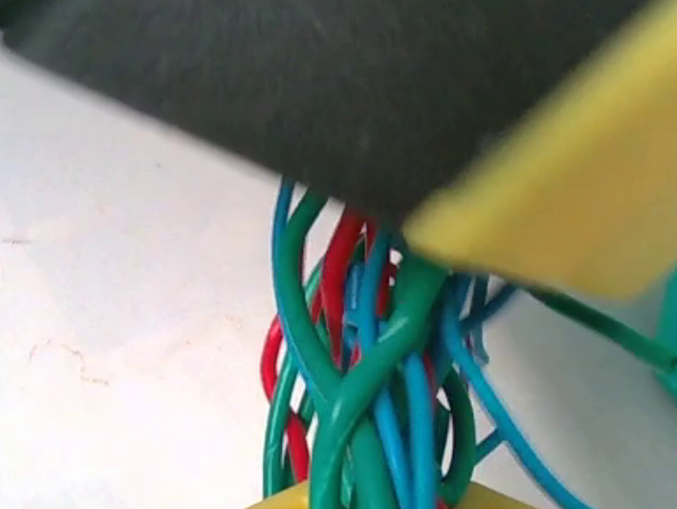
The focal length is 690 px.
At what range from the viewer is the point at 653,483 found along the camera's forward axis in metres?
0.265

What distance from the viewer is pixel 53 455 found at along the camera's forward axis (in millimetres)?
267

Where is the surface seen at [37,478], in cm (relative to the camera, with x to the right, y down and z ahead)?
(-11.1, 8.3, 26.1)

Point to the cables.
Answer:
(383,430)

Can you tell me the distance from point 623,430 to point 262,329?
159 mm

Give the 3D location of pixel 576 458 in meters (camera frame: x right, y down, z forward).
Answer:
(0.097, 0.083, 0.271)

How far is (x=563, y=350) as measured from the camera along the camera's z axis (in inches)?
11.81

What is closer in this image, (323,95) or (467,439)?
(323,95)

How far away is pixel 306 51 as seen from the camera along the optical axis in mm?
52

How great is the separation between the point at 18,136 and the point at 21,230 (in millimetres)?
63

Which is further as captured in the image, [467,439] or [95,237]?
[95,237]

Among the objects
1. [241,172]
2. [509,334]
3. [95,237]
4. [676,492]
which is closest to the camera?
[676,492]

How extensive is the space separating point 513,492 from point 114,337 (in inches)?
6.91

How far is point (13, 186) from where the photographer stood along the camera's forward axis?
0.345 m

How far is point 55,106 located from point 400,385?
355 millimetres

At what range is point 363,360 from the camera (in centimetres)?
7.2

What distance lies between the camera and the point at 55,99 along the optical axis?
0.382m

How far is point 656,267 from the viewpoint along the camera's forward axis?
0.071 metres
